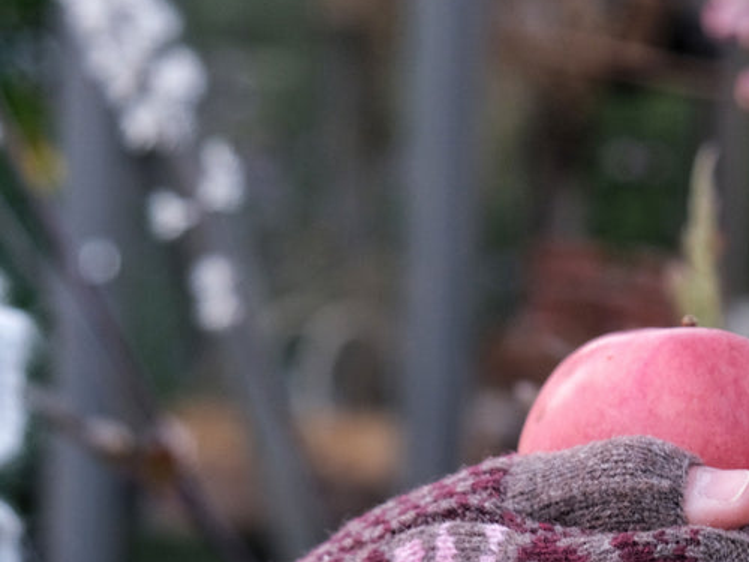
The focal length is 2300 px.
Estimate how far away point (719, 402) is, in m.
0.581
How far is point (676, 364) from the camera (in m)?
0.585
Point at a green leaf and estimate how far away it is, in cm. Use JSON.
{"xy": [700, 248], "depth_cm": 66.9}
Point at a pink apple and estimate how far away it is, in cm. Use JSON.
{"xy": [691, 402], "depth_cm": 58.2}
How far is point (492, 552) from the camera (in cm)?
54.4
